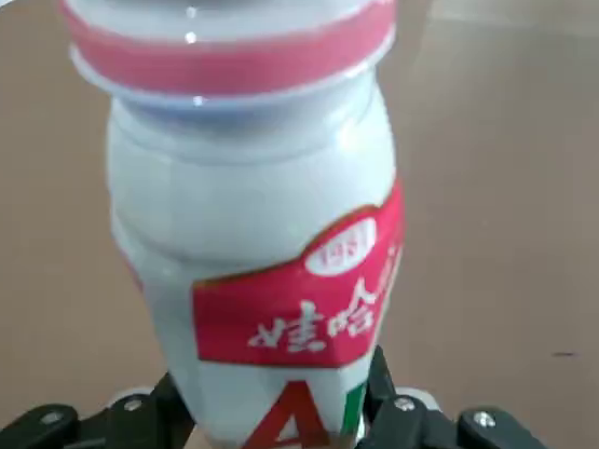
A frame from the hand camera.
<question>Can the camera see the drink bottle right now?</question>
<answer>Yes</answer>
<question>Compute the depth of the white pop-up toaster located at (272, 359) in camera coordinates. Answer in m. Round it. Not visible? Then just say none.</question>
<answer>none</answer>
